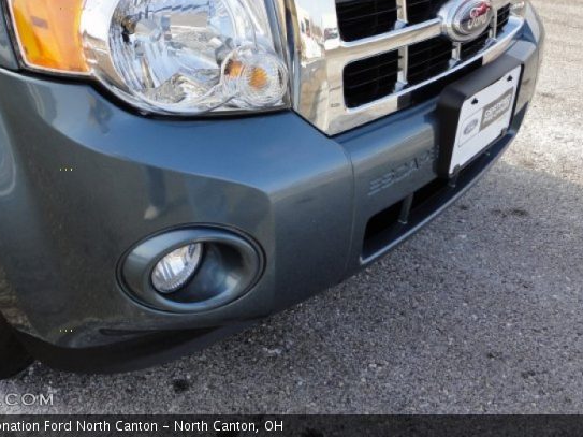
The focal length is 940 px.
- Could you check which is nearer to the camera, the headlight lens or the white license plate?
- The headlight lens
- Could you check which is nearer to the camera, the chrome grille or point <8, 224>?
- Point <8, 224>
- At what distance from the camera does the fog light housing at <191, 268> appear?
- 5.1 ft
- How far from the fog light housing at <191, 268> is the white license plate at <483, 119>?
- 2.3 ft
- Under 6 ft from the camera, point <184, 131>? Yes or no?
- Yes
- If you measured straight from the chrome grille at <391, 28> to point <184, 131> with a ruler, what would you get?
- 1.5 ft
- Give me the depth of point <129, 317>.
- 4.9 ft
